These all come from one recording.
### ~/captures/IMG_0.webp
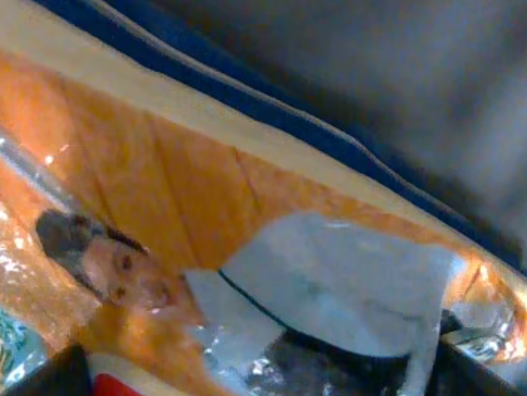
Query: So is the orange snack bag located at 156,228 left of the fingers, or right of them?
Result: left
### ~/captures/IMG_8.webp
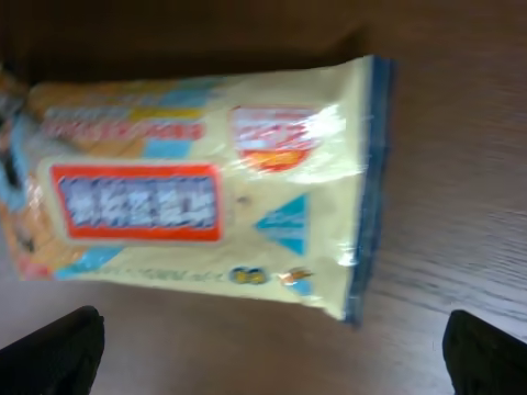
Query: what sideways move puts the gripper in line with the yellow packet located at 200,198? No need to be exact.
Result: 4 centimeters left
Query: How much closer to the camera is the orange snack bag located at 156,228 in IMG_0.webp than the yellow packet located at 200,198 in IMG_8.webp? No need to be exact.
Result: 10 centimeters
